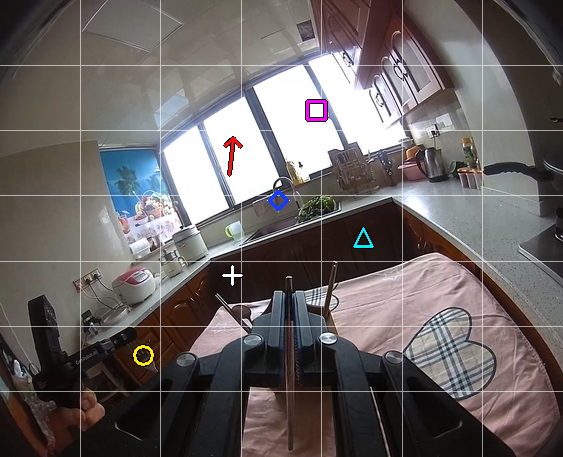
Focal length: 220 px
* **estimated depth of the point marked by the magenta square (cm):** 183
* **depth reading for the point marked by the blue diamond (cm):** 195
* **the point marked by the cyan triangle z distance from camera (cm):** 135
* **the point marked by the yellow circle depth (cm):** 22
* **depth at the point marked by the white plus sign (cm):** 168
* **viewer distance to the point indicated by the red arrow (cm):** 210
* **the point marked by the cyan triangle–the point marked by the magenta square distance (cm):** 135
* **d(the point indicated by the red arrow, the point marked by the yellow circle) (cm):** 229
